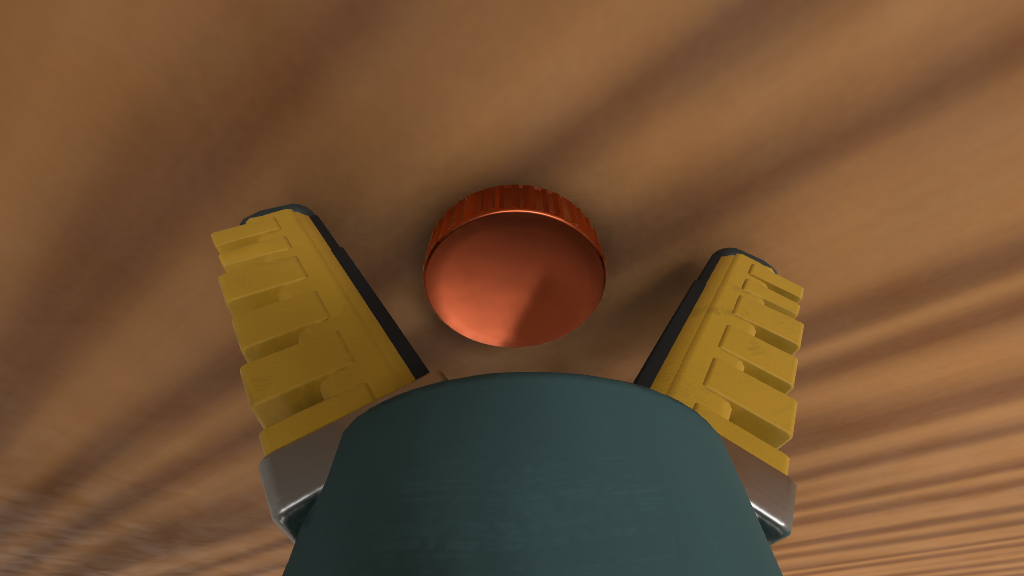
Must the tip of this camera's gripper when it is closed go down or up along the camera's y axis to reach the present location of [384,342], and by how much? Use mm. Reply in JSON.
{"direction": "down", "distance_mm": 17}

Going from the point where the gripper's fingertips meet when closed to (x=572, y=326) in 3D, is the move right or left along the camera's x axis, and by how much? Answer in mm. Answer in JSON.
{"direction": "right", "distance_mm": 19}

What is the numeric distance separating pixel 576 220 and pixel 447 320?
55 mm

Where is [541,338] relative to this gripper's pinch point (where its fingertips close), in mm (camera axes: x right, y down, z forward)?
(9, 25, 15)

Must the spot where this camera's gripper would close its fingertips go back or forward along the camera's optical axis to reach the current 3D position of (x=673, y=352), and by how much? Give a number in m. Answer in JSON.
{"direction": "back", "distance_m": 0.040}

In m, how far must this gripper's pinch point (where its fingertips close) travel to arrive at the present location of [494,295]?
0.012

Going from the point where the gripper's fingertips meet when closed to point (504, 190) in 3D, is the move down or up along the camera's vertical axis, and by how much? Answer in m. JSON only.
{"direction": "up", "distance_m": 0.022}

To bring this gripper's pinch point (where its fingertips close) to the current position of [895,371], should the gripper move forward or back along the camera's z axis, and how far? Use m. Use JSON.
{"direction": "forward", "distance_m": 0.055}

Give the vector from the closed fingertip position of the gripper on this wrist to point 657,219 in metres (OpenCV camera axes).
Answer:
(0.044, -0.015, 0.001)

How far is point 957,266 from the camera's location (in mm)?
132

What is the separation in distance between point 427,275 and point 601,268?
0.053m

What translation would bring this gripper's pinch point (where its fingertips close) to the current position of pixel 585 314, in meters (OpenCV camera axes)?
(0.023, 0.015, 0.007)

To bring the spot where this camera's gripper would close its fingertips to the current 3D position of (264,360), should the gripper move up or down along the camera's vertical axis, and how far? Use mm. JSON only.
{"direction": "down", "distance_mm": 19}

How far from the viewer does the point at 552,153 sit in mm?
104

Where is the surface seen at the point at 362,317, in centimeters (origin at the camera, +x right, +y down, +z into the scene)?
(-3.0, 0.6, 7.4)

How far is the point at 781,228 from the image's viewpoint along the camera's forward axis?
0.398 ft

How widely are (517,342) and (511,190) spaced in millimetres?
55

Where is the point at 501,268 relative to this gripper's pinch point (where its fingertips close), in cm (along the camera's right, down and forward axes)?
(-0.5, 0.1, -0.6)

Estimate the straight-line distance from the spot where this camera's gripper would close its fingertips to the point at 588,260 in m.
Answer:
0.022

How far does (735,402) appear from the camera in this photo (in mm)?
68
